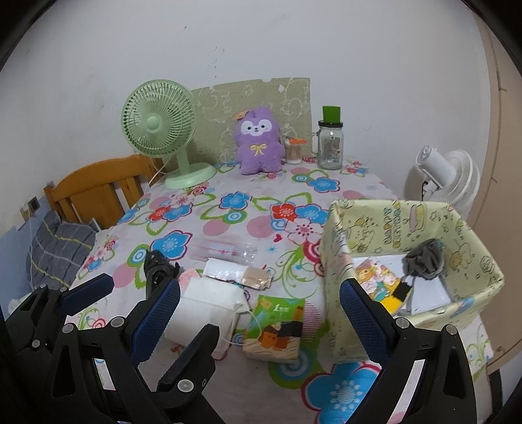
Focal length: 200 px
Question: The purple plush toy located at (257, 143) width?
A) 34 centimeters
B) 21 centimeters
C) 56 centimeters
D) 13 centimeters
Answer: D) 13 centimeters

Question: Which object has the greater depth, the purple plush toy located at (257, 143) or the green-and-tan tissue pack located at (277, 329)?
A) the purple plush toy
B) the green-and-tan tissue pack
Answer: A) the purple plush toy

